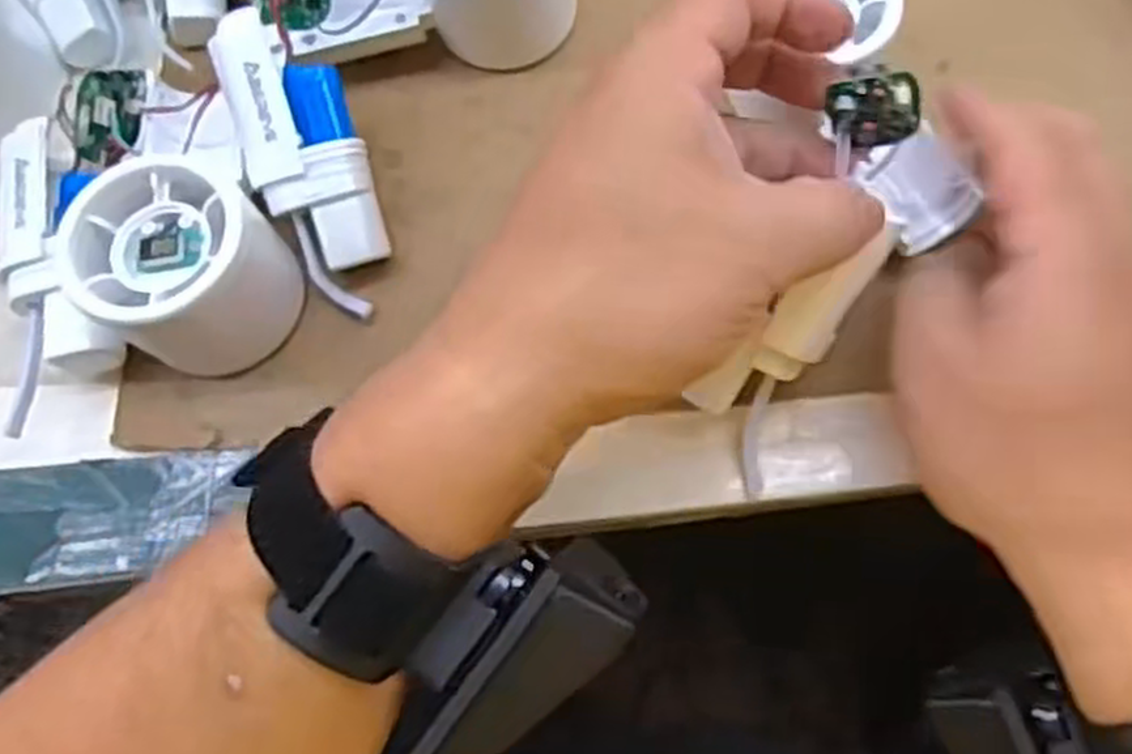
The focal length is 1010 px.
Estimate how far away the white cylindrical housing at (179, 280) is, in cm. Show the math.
Edge pixels: (78, 195), (289, 336)
True size: about 8.5 cm
Apparent size = sqrt((289 - 78)^2 + (336 - 195)^2) = 254 px
Distance = focal length * true size / apparent size = 1010 * 8.5 / 254 = 33.8 cm
